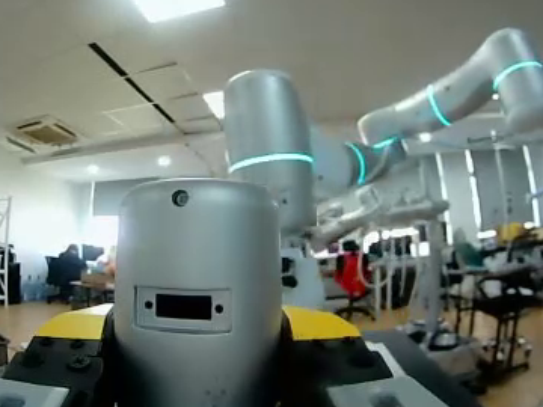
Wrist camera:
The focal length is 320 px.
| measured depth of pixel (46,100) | 272.4 centimeters |
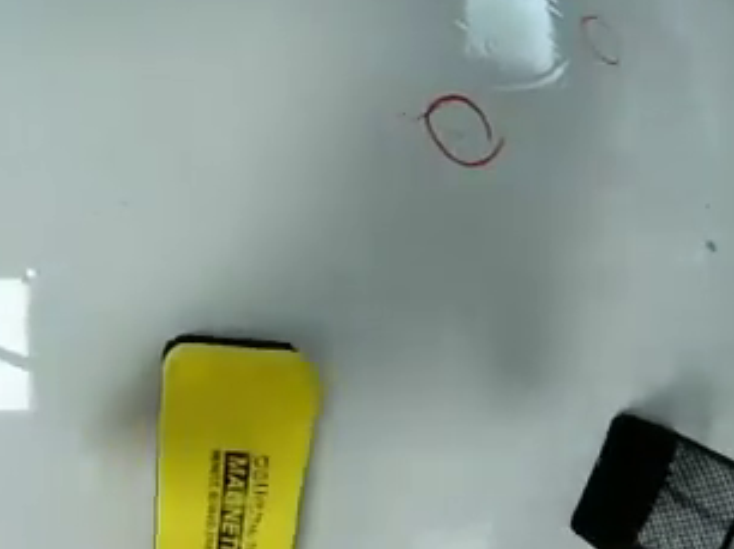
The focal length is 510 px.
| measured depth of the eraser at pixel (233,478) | 14.7 centimeters |
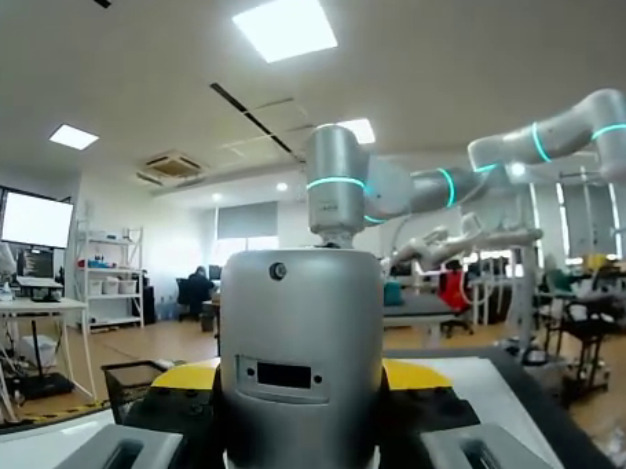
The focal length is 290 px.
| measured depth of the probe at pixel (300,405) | 7.1 centimeters |
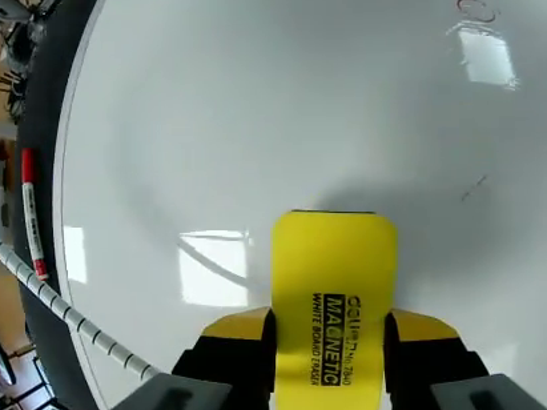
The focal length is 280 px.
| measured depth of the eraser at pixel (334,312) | 10.6 centimeters |
